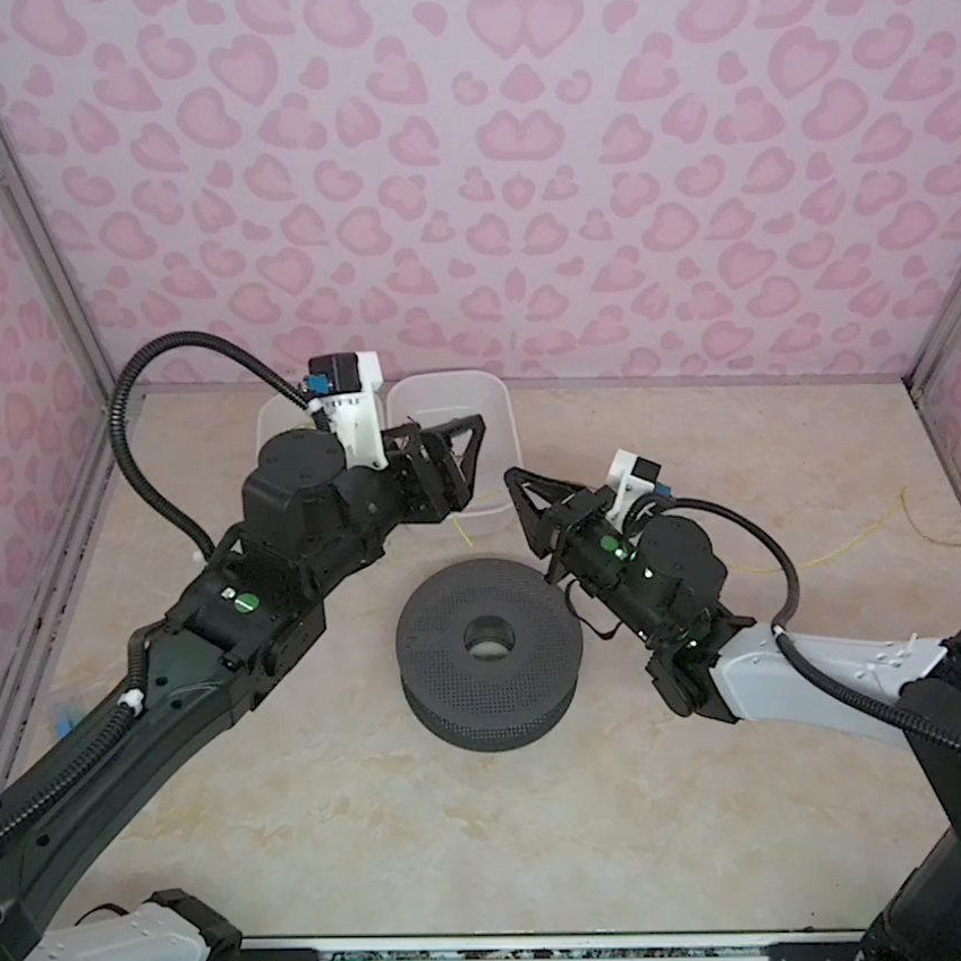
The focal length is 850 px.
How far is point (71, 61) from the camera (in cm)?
91.0
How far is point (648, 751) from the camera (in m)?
0.89
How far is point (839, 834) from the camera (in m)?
0.84
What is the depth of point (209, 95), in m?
0.94
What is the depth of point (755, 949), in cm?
78.4
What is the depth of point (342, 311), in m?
1.17
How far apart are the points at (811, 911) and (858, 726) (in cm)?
34.3
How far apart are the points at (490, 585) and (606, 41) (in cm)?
60.0
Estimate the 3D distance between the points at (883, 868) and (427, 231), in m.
0.86
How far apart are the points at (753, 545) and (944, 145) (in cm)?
54.9
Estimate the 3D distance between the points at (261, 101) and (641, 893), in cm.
91.5
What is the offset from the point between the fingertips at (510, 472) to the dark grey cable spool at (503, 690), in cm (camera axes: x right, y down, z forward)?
-0.5, 22.3, 4.5
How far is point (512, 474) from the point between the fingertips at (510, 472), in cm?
0.6
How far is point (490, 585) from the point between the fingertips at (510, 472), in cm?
18.0
